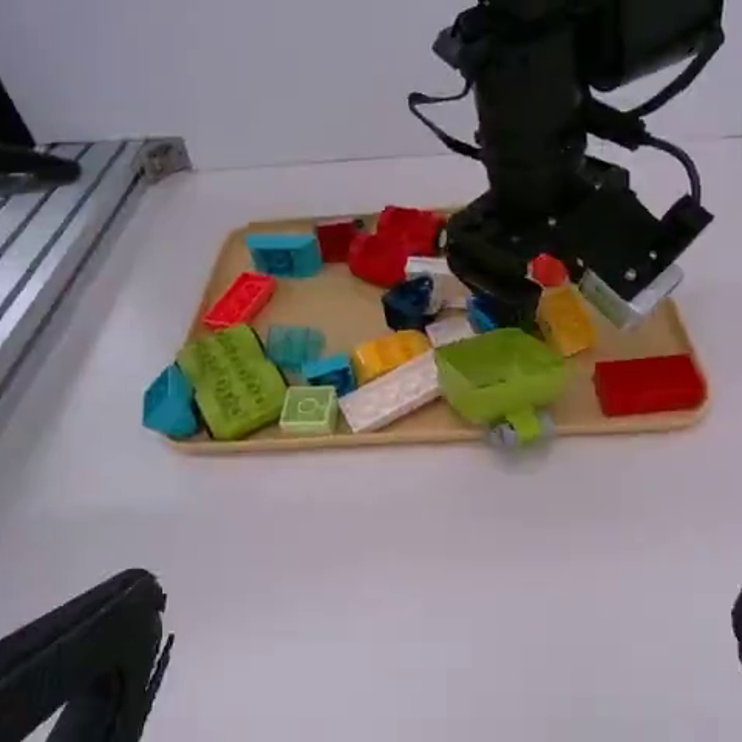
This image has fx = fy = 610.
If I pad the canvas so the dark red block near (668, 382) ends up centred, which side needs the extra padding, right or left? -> right
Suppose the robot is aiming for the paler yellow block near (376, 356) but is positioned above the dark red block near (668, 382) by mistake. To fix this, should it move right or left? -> left
